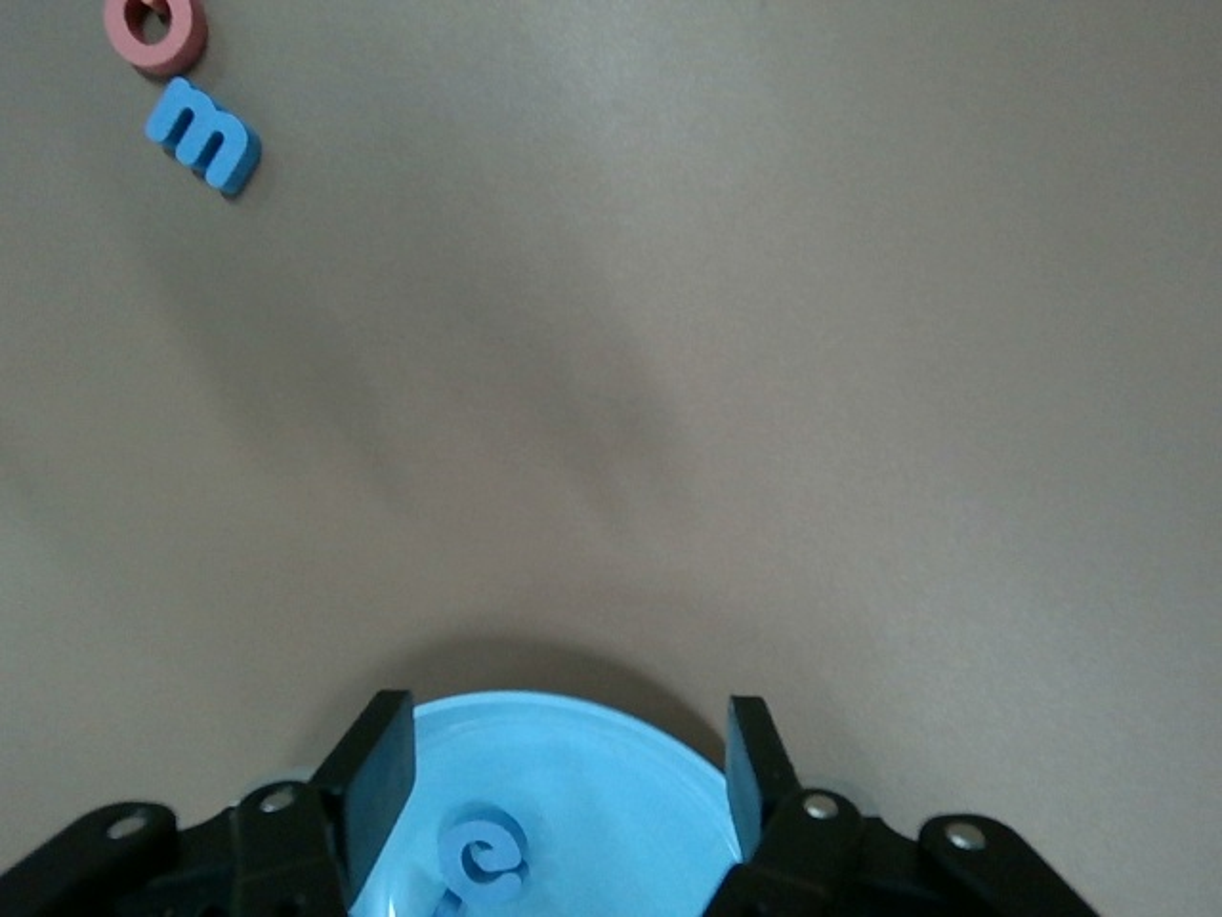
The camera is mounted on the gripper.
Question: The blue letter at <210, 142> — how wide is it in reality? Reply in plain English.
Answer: About 2.3 centimetres across.

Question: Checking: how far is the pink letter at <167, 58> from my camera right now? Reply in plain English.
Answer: Around 25.2 centimetres.

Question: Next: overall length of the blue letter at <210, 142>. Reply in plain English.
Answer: Approximately 3.9 centimetres.

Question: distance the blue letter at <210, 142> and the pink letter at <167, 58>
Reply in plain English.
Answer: ~3.1 centimetres

